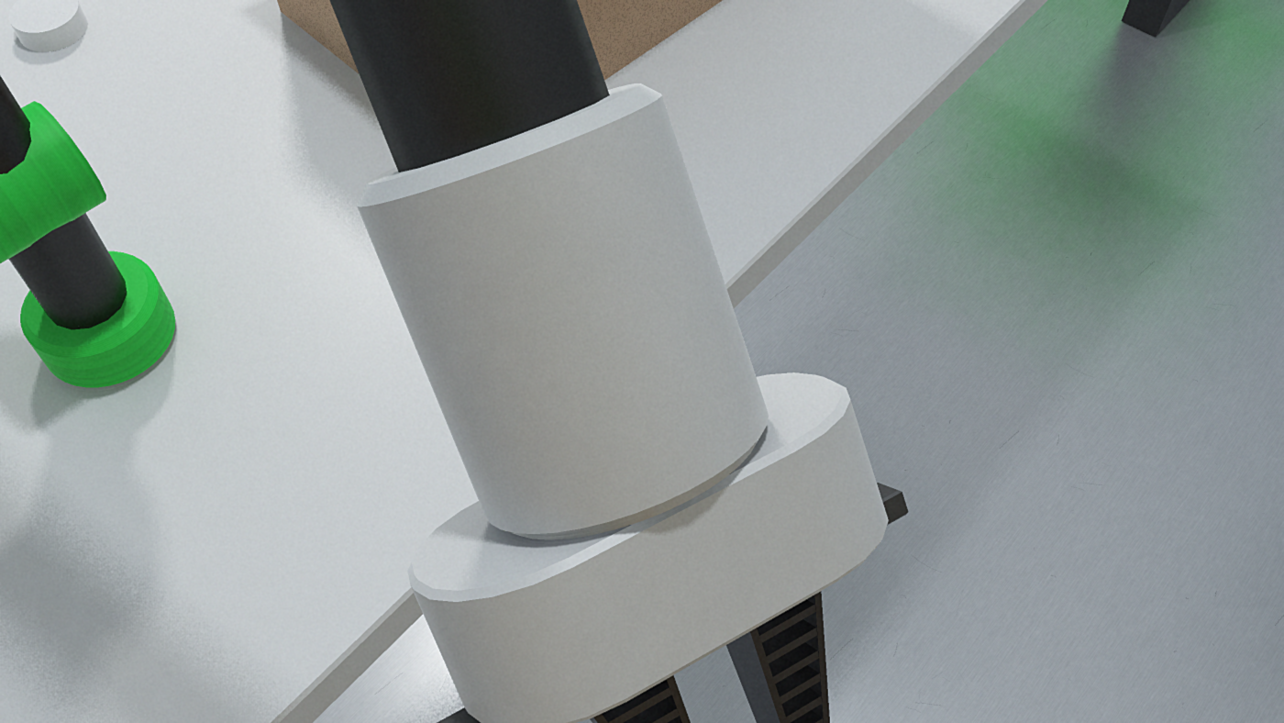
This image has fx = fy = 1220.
Estimate the distance between the camera and the cap near 48,23. Report lengths in mm. Answer in a sentence.
Seen from the camera, the cap near 48,23 lies at a depth of 776 millimeters.
In this picture, how far from the camera is the spot at pixel 980,360 (mm)? Answer in a sentence.
The spot at pixel 980,360 lies at roughly 1675 millimeters from the camera.
How far is the cap near 48,23 located from the spot at pixel 980,360 (mm)? Answer in a sentence.
The real-world distance between the cap near 48,23 and the spot at pixel 980,360 is approximately 1251 millimeters.
Of the spot at pixel 279,6 and the spot at pixel 860,537, which is a longer way from the camera? Answer in a sentence.
Of the two, the spot at pixel 279,6 and the spot at pixel 860,537, the farther is the spot at pixel 279,6.
The spot at pixel 737,297 vs the spot at pixel 66,296: how much deeper into the scene is the first (mm)? Answer in a sentence.
From the viewpoint, the spot at pixel 737,297 is farther than the spot at pixel 66,296 by approximately 97 millimeters.
Which has the larger distance to the camera, the spot at pixel 60,0 or the spot at pixel 549,38? Answer in a sentence.
Of the two, the spot at pixel 60,0 and the spot at pixel 549,38, the farther is the spot at pixel 60,0.
Say how far the spot at pixel 66,296 is from the spot at pixel 737,297. Report lengths in mm. Answer in a sentence.
Between the spot at pixel 66,296 and the spot at pixel 737,297, the distance is 348 millimeters.
